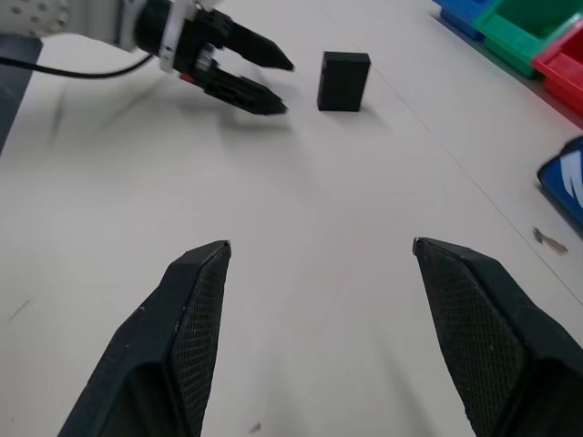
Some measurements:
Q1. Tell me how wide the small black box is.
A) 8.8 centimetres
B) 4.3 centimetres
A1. B) 4.3 centimetres

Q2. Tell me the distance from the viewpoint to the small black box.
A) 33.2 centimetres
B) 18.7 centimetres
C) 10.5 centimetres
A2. A) 33.2 centimetres

